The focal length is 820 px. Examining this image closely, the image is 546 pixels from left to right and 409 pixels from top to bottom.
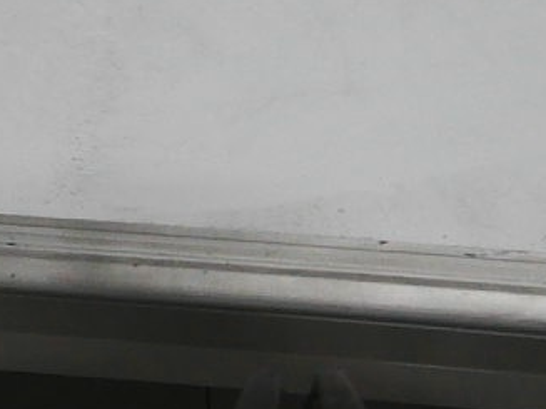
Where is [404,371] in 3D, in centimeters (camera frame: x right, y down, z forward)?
(3.3, 4.2, 20.6)

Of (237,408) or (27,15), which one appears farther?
(27,15)

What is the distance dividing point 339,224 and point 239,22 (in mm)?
59

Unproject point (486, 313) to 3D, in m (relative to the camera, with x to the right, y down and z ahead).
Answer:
(0.053, 0.027, 0.203)

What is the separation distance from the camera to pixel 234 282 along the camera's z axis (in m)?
0.21

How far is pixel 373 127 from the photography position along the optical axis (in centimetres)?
21.1

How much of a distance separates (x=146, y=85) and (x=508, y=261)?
0.10m

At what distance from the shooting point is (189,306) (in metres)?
0.21

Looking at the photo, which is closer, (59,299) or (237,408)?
(237,408)

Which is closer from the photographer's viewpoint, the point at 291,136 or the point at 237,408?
the point at 237,408

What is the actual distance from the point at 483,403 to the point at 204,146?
0.10 meters

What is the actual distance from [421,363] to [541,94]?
0.07 m

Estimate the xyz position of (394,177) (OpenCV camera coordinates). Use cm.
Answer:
(3.1, -0.7, 21.0)

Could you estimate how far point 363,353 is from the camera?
8.10 inches

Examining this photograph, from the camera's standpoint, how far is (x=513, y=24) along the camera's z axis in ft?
0.69

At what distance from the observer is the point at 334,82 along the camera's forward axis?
213 mm

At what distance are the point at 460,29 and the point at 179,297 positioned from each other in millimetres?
100

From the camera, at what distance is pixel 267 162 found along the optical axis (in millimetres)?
213

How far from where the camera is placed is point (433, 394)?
0.691ft

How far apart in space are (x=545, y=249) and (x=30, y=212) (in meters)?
0.13

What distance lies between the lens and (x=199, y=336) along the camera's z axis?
210mm
